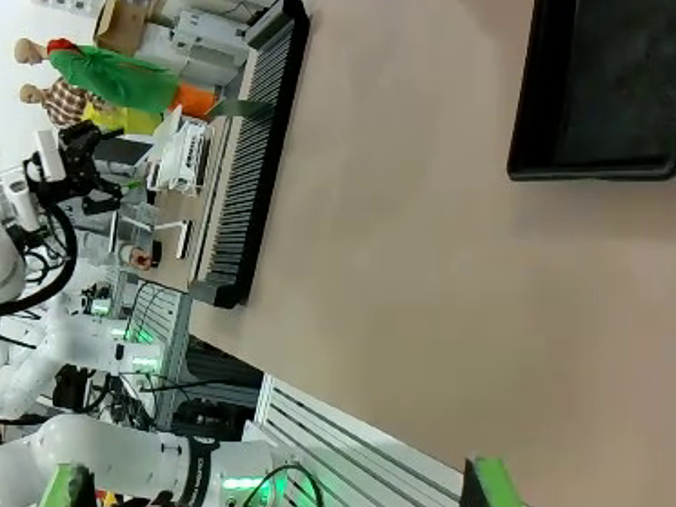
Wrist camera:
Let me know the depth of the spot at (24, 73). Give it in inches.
185.0 inches.
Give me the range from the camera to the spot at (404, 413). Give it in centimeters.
50.9 centimeters.
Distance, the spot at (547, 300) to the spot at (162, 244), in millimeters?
2270 millimeters.
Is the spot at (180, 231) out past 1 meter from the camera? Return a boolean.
True
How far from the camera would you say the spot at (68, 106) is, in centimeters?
474.7 centimeters.
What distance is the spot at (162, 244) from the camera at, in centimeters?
251.3 centimeters.
